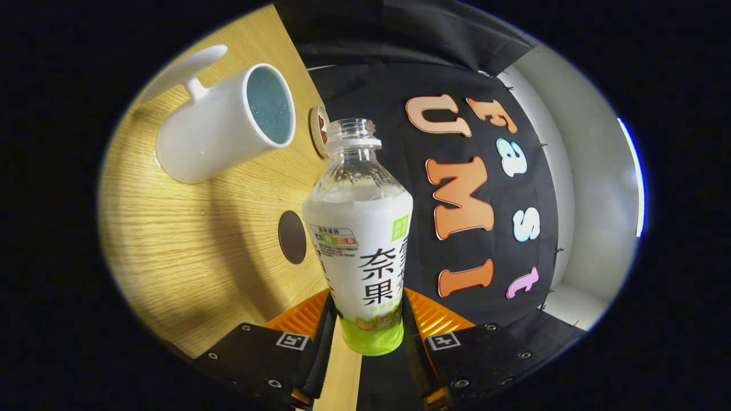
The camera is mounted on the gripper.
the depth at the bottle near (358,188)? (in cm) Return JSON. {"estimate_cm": 7.9}
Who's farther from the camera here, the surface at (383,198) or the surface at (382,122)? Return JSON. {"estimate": "surface at (382,122)"}
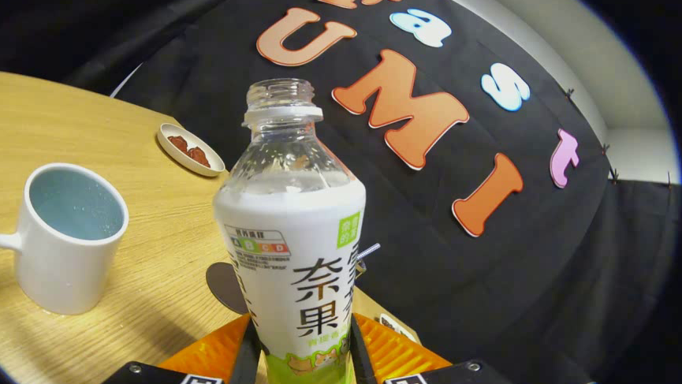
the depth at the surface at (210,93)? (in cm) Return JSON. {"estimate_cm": 67.6}
